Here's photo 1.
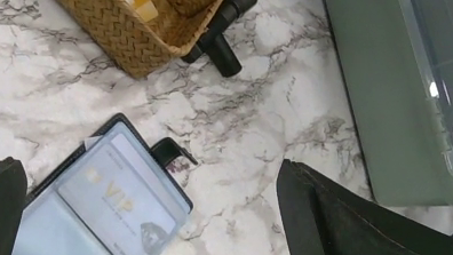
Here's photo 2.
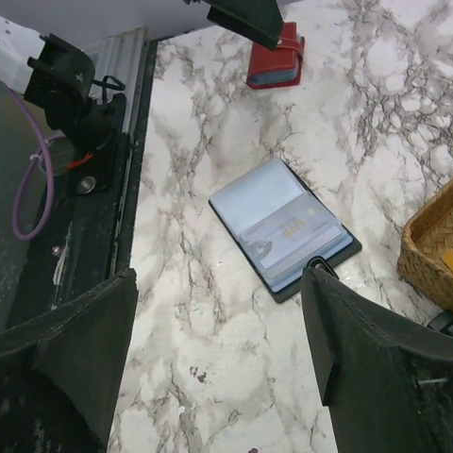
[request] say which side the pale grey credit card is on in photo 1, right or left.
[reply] left
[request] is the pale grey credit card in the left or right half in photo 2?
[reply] right
